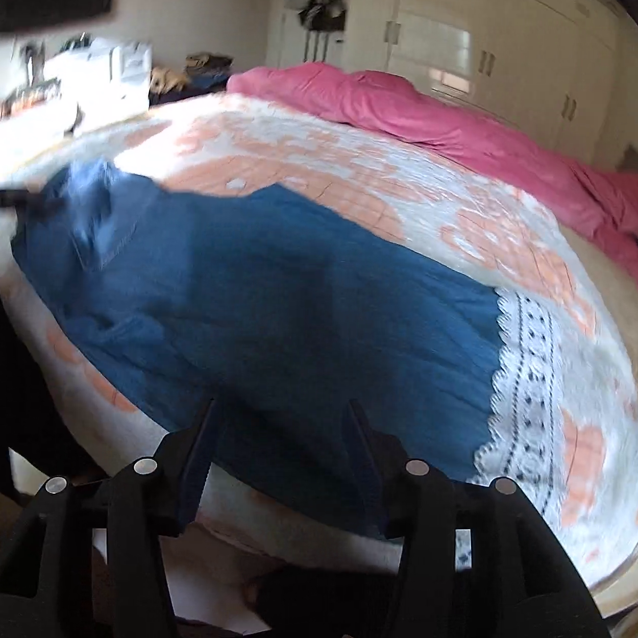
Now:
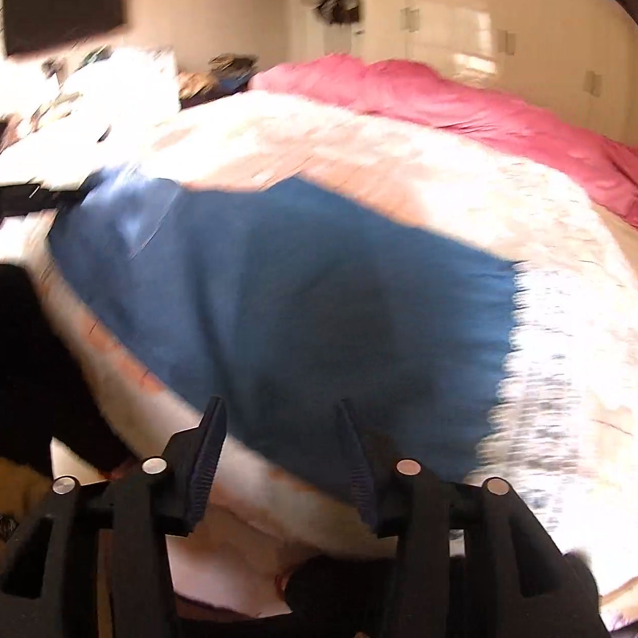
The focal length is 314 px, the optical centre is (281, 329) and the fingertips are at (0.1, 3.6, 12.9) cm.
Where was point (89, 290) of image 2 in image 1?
[52, 297]
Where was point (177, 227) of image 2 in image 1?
[152, 231]
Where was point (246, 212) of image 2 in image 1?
[223, 219]
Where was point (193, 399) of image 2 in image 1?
[159, 417]
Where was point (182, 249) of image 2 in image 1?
[157, 255]
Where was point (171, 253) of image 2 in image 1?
[145, 258]
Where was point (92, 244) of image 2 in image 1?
[57, 246]
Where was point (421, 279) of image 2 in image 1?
[406, 300]
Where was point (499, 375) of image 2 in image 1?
[486, 394]
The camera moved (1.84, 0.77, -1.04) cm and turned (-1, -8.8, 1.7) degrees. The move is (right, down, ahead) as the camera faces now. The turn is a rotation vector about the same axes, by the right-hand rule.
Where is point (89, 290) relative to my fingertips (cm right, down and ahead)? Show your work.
Match in image 1: (52, 297)
Lens distortion: too large to triangulate
Depth by eye ≈ 23.8 cm
Right of the camera ≈ -17.0 cm
Down from the camera ≈ -3.4 cm
From the fingertips = (right, down, depth) − fingertips = (-17.0, -3.4, 23.8) − (0.1, 3.6, 12.9) = (-17.1, -7.0, 10.9) cm
Between the fingers? no
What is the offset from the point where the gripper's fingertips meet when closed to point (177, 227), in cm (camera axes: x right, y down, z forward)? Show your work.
Match in image 1: (152, 231)
Lens distortion: too large to triangulate
Depth by eye ≈ 25.7 cm
Right of the camera ≈ -9.2 cm
Down from the camera ≈ -9.0 cm
From the fingertips = (right, down, depth) − fingertips = (-9.2, -9.0, 25.7) − (0.1, 3.6, 12.9) = (-9.3, -12.6, 12.8) cm
Between the fingers? no
